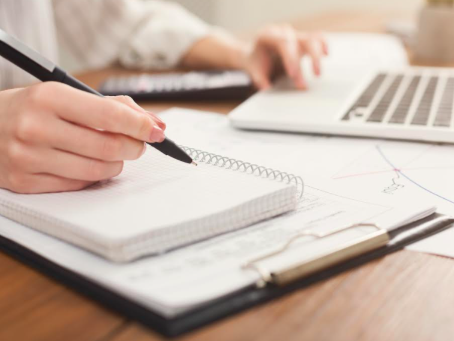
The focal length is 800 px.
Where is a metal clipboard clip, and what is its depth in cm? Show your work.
Location: (319, 257)
Endpoints: (243, 268), (388, 233)
Span in the image = √((388 − 243)² + (268 − 233)²) = 149 px
Physical span ≈ 8.5 cm
Depth = focal length × physical span / span in the image = 800 × 8.5 / 149 = 45.6 cm
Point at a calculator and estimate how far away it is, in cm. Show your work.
Location: (182, 86)
Endpoints: (99, 88), (252, 84)
Span in the image = √((252 − 99)² + (88 − 84)²) = 153 px
Physical span ≈ 15.4 cm
Depth = focal length × physical span / span in the image = 800 × 15.4 / 153 = 80.5 cm
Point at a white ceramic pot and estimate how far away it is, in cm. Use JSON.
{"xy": [443, 34], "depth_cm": 101.9}
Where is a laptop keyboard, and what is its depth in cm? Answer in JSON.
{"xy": [412, 101], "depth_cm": 71.9}
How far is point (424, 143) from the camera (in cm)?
65.1
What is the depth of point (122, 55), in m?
1.046
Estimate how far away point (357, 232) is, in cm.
48.5
